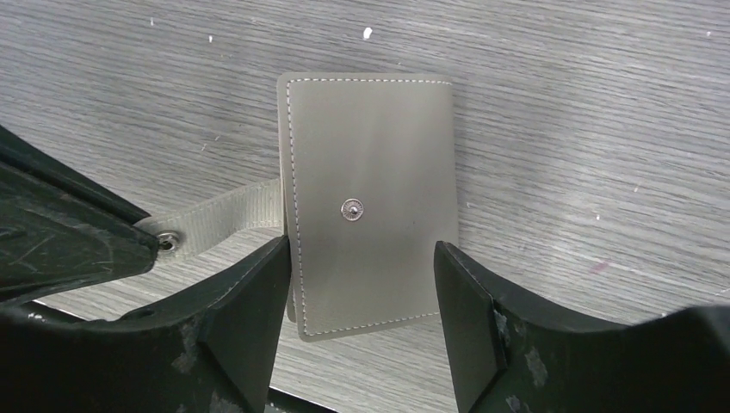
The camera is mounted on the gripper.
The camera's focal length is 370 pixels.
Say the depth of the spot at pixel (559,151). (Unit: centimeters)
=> 16.5 centimeters
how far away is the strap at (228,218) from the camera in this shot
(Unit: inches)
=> 5.5 inches
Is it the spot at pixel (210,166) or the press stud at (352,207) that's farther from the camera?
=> The spot at pixel (210,166)
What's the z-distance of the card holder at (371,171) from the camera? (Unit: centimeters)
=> 14.7 centimeters
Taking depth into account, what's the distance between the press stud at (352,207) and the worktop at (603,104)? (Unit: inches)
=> 4.6 inches
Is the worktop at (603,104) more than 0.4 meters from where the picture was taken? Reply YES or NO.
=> NO
